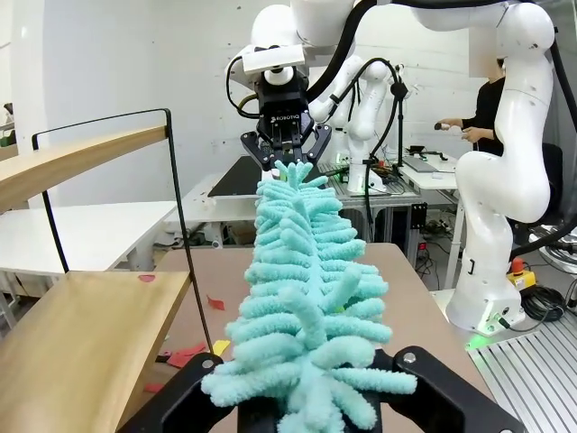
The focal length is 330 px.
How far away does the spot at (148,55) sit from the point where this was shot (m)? Roughly 2.578 m.
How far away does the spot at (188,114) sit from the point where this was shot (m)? Roughly 3.046 m.
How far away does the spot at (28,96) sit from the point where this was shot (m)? Roughly 1.234 m.
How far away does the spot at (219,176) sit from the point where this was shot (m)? Roughly 2.788 m.
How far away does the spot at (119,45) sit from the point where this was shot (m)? Roughly 2.020 m.
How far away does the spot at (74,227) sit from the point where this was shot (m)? Roughly 1.020 m.
